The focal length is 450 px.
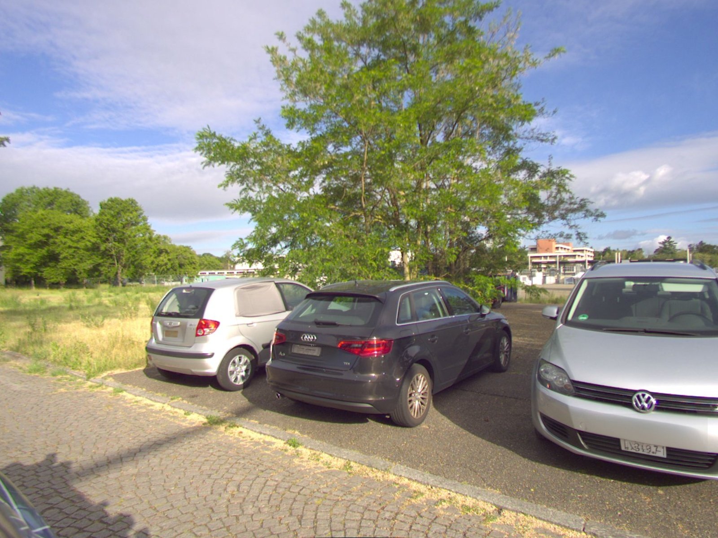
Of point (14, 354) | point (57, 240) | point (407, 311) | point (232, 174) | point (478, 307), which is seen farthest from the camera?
point (57, 240)

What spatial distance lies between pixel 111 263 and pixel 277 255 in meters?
52.5

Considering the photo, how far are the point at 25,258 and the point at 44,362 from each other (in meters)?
65.1

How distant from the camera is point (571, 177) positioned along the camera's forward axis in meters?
10.8

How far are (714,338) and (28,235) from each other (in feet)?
250

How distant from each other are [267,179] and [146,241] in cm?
5332

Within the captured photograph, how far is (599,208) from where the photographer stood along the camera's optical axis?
13.5 metres

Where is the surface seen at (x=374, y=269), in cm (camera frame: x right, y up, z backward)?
(35, -1, -986)

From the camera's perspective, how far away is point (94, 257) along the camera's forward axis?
5394 cm

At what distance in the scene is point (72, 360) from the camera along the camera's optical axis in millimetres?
7924

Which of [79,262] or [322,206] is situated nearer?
[322,206]

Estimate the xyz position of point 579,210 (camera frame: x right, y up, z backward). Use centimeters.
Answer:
(678, 174, -1378)

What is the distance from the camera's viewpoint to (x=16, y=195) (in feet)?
259

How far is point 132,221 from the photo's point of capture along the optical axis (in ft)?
179

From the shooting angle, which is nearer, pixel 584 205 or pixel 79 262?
pixel 584 205

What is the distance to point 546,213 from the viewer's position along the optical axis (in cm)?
1458

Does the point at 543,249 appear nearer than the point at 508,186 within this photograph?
No

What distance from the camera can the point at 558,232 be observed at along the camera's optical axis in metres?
13.5

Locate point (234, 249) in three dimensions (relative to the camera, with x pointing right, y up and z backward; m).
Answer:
(-3.18, 0.49, -11.38)

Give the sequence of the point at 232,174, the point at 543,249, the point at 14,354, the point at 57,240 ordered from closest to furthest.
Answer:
the point at 14,354
the point at 232,174
the point at 543,249
the point at 57,240

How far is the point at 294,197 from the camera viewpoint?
1022 cm

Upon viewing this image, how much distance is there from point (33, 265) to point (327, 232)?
6851cm

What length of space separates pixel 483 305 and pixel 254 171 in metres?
6.40
